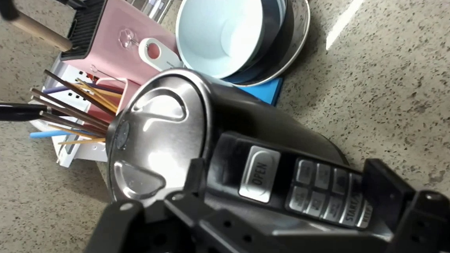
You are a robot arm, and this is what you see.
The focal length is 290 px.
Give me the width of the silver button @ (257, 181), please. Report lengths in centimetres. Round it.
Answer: 2 cm.
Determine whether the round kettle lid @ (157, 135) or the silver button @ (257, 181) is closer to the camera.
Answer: The silver button.
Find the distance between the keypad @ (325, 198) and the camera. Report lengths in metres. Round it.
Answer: 0.16 m.
